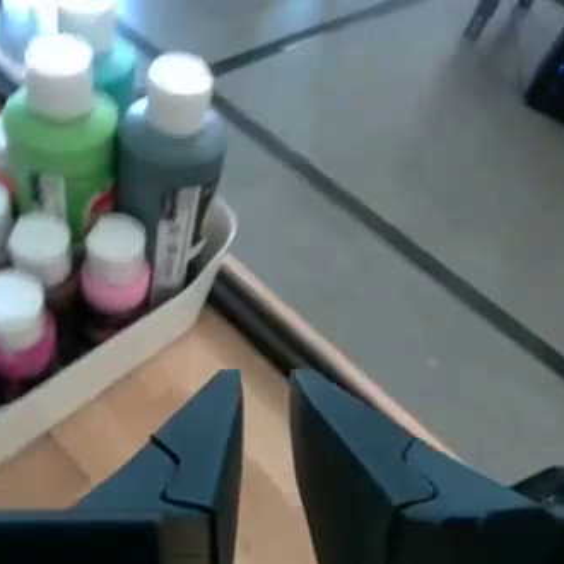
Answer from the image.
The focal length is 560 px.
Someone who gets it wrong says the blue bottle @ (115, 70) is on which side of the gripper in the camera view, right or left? right
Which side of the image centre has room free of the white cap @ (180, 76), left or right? right
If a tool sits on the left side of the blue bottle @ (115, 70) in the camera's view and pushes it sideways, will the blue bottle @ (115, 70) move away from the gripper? no
